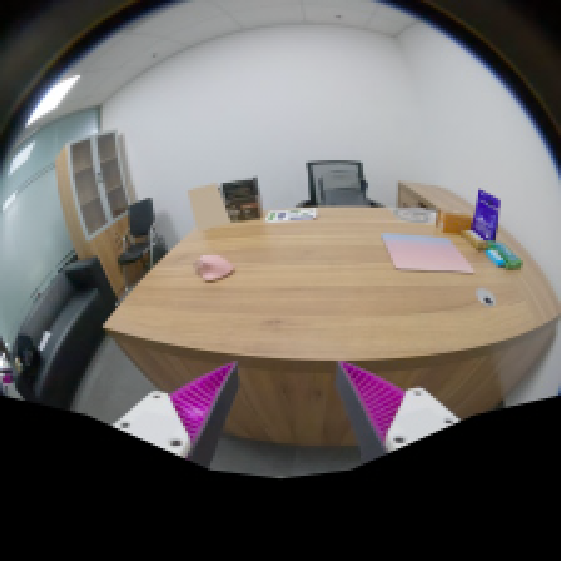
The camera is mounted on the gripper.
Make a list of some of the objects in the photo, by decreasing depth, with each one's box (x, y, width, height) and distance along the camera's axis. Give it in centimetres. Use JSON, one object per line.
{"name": "black chair", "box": [118, 198, 47, 95], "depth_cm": 193.8}
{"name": "black chair", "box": [298, 160, 85, 48], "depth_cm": 135.9}
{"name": "wooden cabinet", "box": [398, 183, 40, 27], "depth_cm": 123.3}
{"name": "beige board", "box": [188, 185, 42, 45], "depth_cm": 84.0}
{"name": "black box", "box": [223, 178, 40, 45], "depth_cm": 81.8}
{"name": "orange box", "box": [438, 213, 35, 20], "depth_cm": 59.3}
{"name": "pink desk mat", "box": [381, 233, 92, 40], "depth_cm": 52.7}
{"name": "pink cloth", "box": [193, 255, 40, 25], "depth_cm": 52.6}

